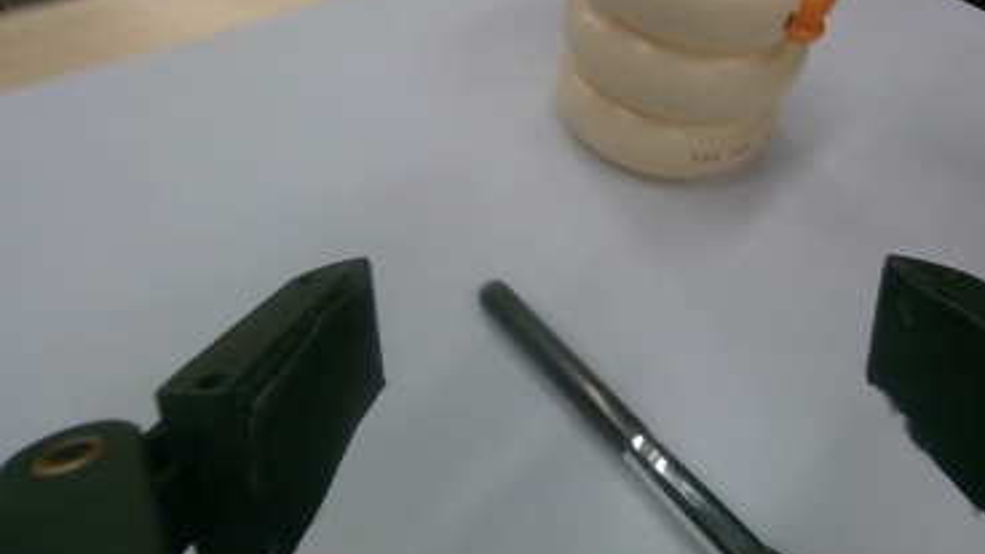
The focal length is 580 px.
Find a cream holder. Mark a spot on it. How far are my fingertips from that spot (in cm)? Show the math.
Where the fingertips would meet: at (616, 285), depth ≈ 11.4 cm
Cream holder: at (699, 4), depth ≈ 18.5 cm
Ahead = object depth - fingertip depth = 18.5 - 11.4 = 7.1 cm
Right of the fingertips ≈ 3.3 cm
Down from the fingertips ≈ -8.5 cm
Total distance = √(ahead² + right² + down²) = √(7.1² + 3.3² + (-8.5)²) = 11.6 cm
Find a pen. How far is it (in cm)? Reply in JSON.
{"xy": [707, 520], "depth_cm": 16.2}
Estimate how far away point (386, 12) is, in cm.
30.9
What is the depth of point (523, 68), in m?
0.292
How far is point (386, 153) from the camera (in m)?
0.247
